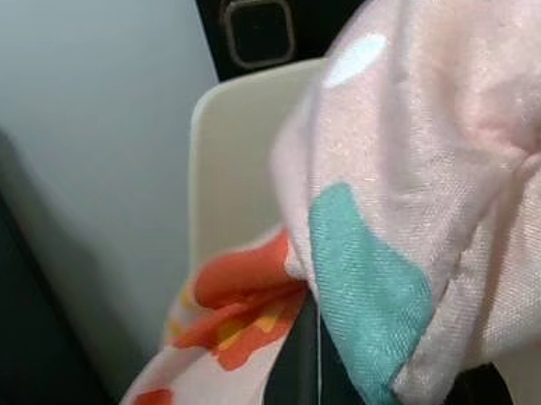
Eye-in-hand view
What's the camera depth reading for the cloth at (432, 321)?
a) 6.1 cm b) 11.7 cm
a)
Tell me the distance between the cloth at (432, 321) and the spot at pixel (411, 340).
0.3 cm
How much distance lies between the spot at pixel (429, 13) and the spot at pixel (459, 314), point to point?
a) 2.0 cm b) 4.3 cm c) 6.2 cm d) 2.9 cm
b)
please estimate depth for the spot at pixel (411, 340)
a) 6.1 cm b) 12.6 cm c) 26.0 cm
a)
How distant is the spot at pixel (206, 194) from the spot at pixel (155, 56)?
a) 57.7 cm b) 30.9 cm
b)
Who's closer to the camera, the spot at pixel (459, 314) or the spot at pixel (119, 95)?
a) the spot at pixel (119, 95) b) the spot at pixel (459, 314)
b)
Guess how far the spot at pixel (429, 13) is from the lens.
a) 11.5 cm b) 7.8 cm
b)
